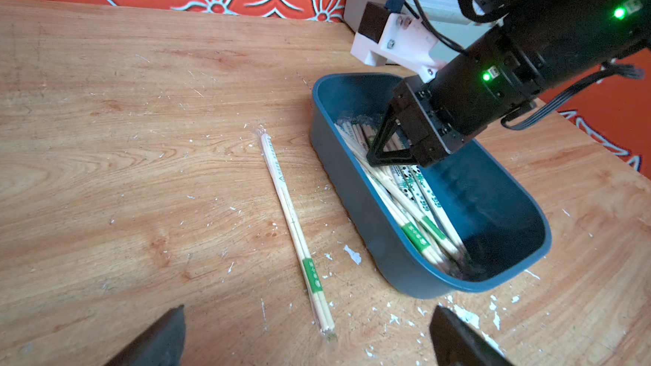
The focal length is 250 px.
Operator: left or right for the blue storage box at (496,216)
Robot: Right
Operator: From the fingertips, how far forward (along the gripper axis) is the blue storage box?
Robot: 157 mm
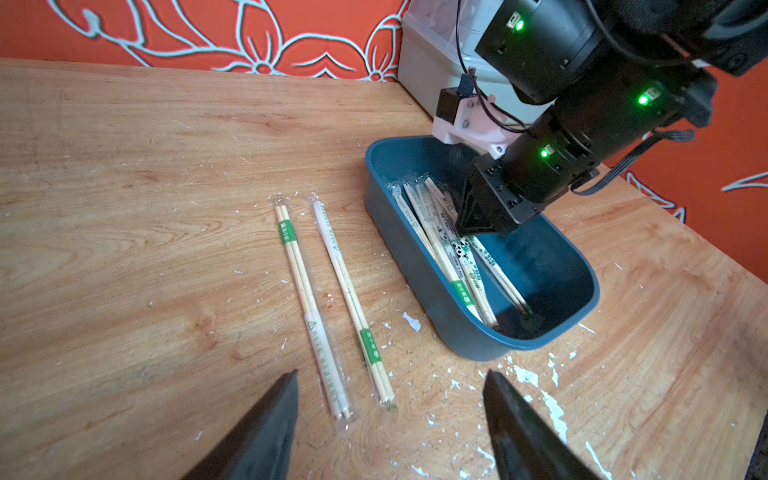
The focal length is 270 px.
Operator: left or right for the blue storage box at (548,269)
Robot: Right
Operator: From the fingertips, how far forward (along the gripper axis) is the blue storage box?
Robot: 181 mm
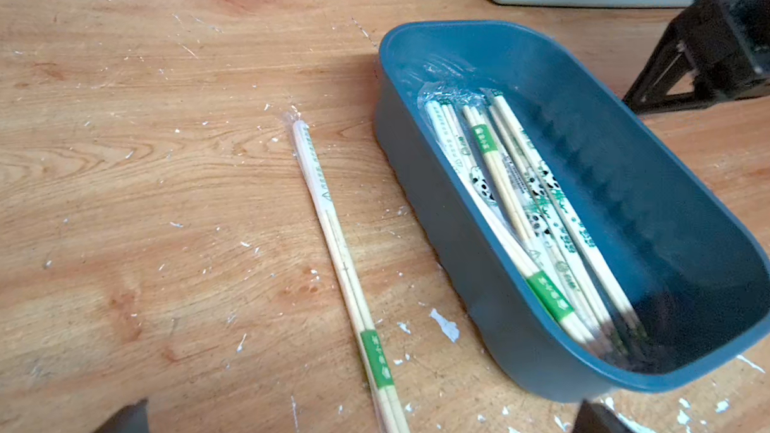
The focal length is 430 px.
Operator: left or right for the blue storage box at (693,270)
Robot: Right
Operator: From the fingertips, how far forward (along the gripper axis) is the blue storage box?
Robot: 150 mm
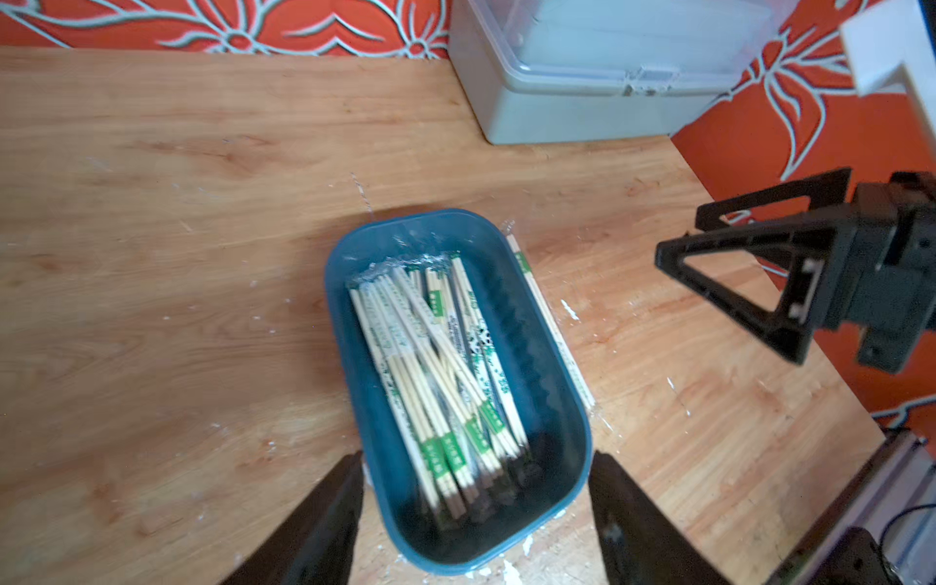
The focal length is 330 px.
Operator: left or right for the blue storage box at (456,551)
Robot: Left
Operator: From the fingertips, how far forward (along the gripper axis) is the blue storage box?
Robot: 58 mm
